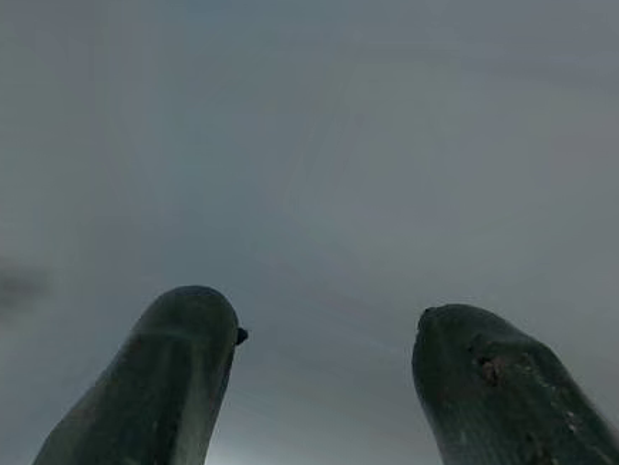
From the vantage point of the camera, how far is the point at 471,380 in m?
0.076

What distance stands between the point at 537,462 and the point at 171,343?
0.148ft

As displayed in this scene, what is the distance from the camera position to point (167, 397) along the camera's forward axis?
6.5 cm

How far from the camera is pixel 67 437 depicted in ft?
0.196

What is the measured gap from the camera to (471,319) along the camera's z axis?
0.087m

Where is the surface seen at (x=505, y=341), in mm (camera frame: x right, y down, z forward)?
(26, 14, 77)

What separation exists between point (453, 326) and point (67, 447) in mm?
55

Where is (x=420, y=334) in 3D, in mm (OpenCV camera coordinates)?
(19, 17, 98)

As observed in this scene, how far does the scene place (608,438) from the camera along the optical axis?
0.063 m

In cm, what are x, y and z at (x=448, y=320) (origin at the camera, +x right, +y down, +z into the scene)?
(2.1, 1.4, 8.9)

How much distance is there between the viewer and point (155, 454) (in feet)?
0.193

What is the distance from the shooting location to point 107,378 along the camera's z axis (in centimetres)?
6.7

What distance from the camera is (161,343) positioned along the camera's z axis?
7.3cm

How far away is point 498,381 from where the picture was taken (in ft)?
0.233
